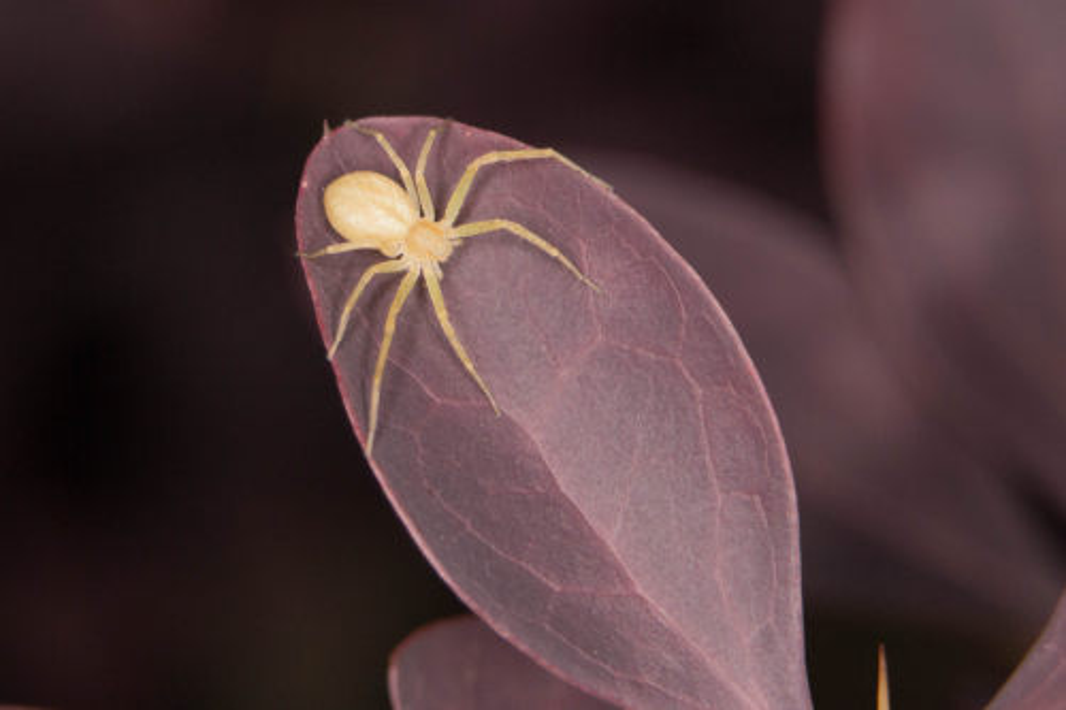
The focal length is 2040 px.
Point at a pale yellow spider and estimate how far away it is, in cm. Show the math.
Pixel: (416, 237)
Edge pixels: (369, 450), (489, 152)
Apparent span = sqrt((489 - 369)^2 + (450 - 152)^2) = 321 px
True span: about 1.2 cm
Distance from the camera = focal length * true span / apparent span = 2040 * 1.2 / 321 = 7.6 cm
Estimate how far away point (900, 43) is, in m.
0.091
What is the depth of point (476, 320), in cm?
6.8
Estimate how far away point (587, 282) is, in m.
0.066
